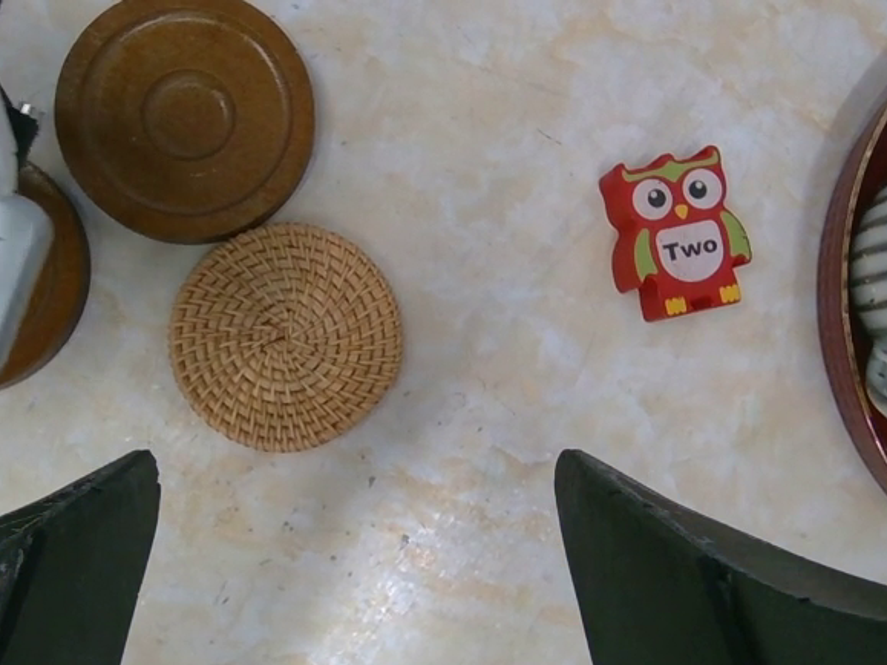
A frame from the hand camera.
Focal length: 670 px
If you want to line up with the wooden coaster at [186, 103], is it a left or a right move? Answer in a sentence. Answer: With the gripper as reference, the wooden coaster at [186, 103] sits to the left.
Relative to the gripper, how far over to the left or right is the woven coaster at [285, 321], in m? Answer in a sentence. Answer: The left-right offset of the woven coaster at [285, 321] with respect to the end effector is 0.034 metres to the left.
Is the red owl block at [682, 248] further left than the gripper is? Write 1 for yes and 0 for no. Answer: 0
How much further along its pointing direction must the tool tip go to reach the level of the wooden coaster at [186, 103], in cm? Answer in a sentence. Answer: The fingertips would draw level with the wooden coaster at [186, 103] after a forward move of 19.3 centimetres.
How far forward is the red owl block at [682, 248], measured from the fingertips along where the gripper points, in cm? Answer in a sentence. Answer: The red owl block at [682, 248] lies ahead of the gripper tips, along the gripper axis, by 14.3 centimetres.
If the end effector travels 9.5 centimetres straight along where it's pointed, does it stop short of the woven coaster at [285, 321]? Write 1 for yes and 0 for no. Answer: 1
